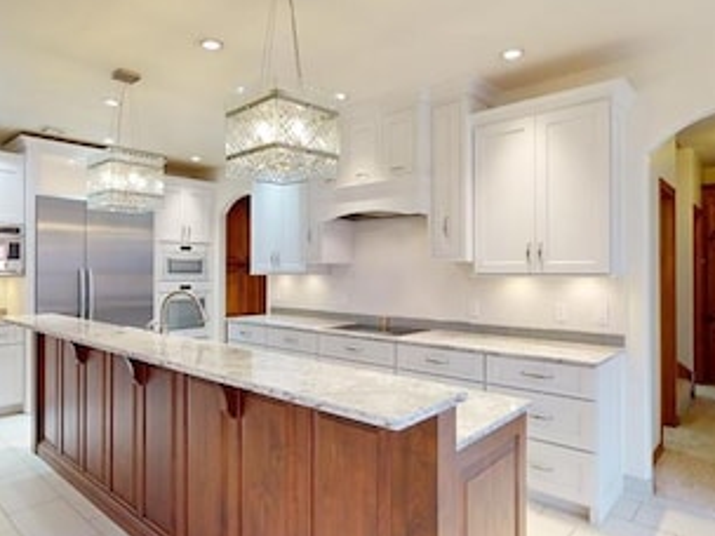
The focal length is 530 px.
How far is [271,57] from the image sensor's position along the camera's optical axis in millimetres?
3333

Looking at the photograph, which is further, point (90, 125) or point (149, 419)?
point (90, 125)

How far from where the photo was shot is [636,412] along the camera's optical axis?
11.6 feet

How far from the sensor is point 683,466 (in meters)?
3.99

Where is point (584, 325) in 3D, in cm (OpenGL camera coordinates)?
(148, -38, -368)

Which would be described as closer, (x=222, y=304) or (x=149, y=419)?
(x=149, y=419)

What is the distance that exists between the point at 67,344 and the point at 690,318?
589 cm

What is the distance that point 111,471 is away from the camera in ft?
9.34

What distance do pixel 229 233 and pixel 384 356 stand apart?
12.2 feet

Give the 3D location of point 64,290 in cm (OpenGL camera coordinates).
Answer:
(-291, -22, -504)

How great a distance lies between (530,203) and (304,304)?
2.55m

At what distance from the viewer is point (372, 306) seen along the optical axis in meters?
4.79

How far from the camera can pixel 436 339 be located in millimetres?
3820

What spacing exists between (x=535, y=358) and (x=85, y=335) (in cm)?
257

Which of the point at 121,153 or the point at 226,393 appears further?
the point at 121,153

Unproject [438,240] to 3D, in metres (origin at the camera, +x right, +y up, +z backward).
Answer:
(0.57, 0.20, -3.97)

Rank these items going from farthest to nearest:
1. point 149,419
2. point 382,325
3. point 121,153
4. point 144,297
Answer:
1. point 144,297
2. point 382,325
3. point 121,153
4. point 149,419

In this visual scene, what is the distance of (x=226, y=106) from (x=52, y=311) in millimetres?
2639

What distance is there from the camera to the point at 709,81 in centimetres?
327

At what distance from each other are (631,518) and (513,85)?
2.87 meters

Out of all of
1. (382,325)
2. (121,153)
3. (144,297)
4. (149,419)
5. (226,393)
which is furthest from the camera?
(144,297)

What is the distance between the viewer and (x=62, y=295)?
502 centimetres

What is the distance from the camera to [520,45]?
128 inches
